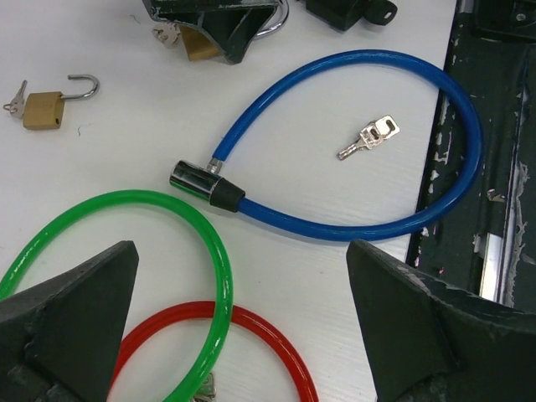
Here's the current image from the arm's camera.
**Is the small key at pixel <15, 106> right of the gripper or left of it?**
Left, judging by the image.

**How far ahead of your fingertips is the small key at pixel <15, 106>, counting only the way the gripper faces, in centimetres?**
Something like 21.1 cm.

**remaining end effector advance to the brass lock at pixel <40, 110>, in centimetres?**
About 20.0 cm along the axis.

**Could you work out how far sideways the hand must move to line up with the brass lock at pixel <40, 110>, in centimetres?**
It comes to 18.9 cm to the left.

